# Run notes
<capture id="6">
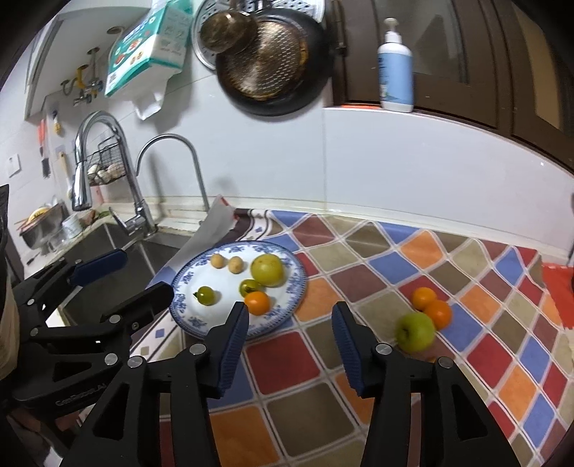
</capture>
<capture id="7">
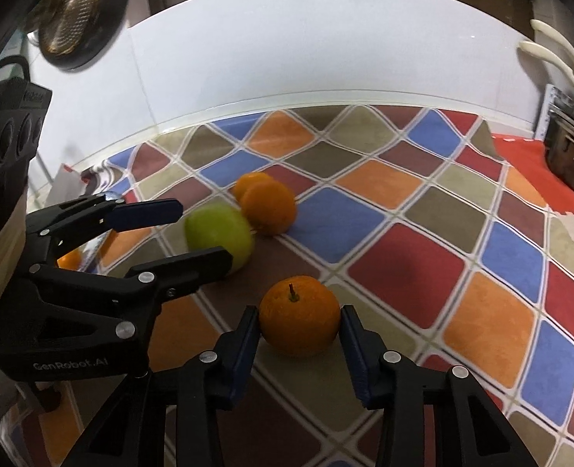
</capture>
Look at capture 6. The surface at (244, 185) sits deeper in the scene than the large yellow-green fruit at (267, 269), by 169 millimetres.
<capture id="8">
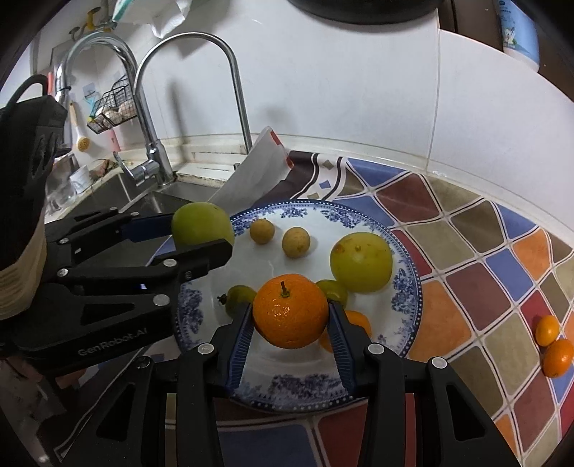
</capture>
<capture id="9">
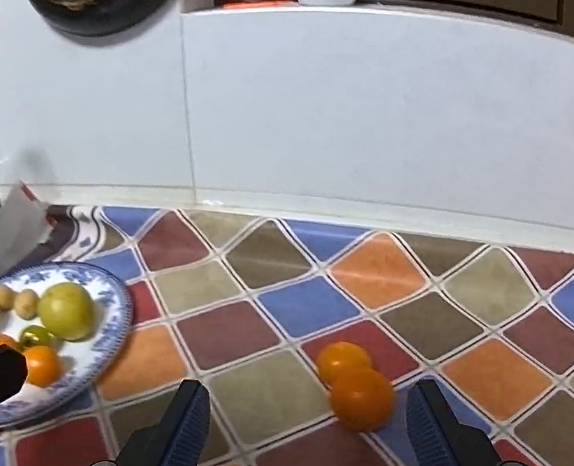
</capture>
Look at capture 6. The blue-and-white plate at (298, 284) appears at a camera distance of 319 millimetres.
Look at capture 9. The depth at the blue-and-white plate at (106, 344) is 313 millimetres.
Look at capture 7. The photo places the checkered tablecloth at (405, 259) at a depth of 153 millimetres.
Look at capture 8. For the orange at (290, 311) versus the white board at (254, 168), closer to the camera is the orange.
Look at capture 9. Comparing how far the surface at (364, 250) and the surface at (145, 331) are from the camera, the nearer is the surface at (145, 331).
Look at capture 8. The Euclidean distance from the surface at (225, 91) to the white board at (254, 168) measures 199 millimetres.
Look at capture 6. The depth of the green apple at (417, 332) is 198 millimetres.
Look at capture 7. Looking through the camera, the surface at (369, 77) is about 274 millimetres away.
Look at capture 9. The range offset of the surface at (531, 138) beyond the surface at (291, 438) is 96 millimetres.
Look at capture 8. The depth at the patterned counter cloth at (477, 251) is 195 millimetres.
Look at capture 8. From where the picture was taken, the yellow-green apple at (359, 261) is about 150 millimetres away.
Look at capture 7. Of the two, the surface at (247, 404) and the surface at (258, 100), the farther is the surface at (258, 100).
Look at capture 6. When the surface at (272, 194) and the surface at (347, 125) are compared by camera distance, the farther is the surface at (272, 194).
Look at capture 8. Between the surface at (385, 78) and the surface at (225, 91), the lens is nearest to the surface at (385, 78).
